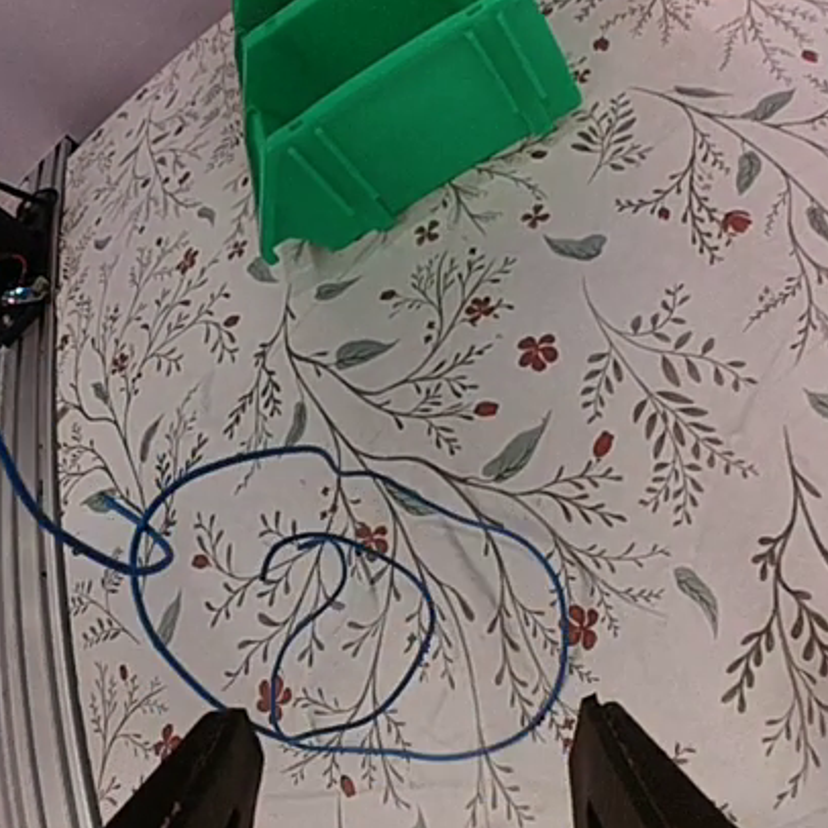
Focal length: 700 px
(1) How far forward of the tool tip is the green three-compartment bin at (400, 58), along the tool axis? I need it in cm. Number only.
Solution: 23.1
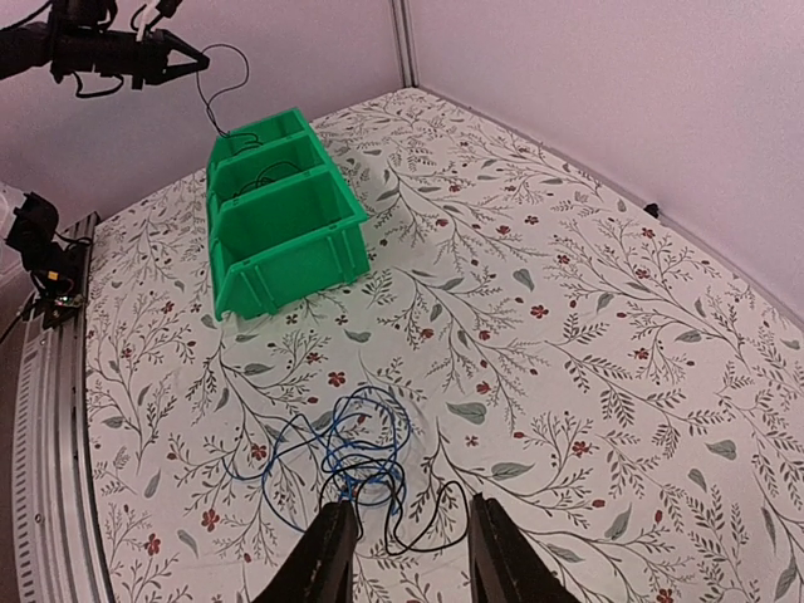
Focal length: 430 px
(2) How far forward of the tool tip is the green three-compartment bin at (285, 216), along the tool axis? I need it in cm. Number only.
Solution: 42.1
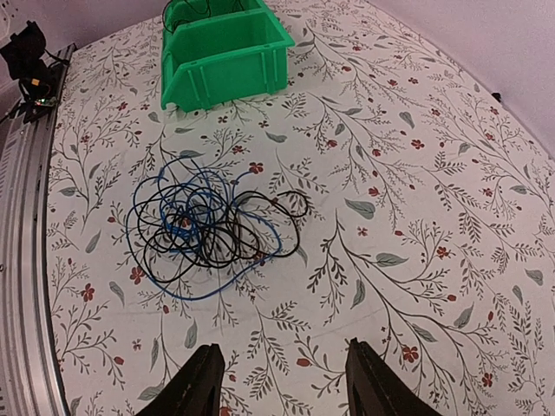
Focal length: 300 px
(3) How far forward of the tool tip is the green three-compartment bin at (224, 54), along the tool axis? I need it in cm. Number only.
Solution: 29.2
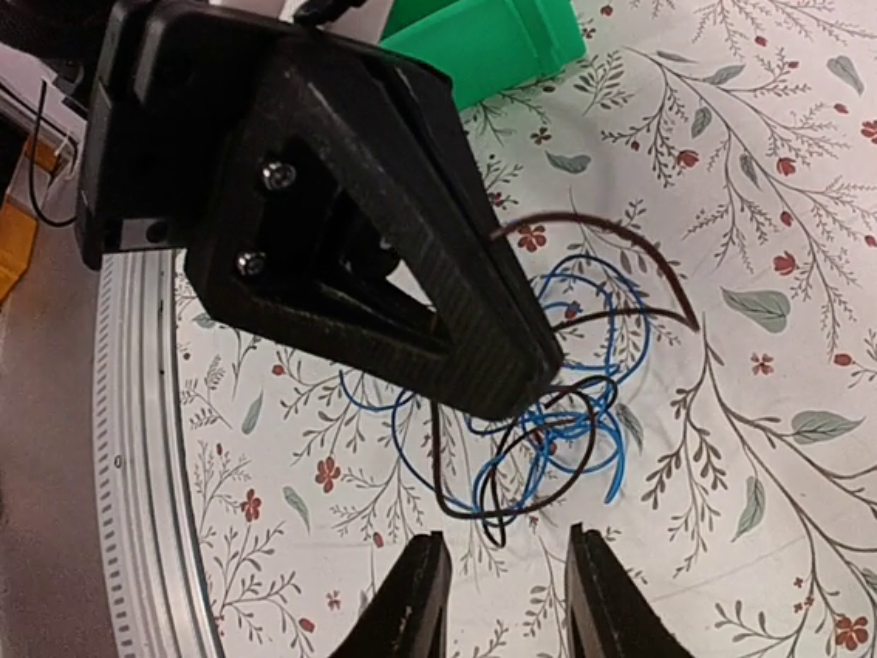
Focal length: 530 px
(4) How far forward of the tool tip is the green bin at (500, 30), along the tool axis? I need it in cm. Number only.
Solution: 25.2
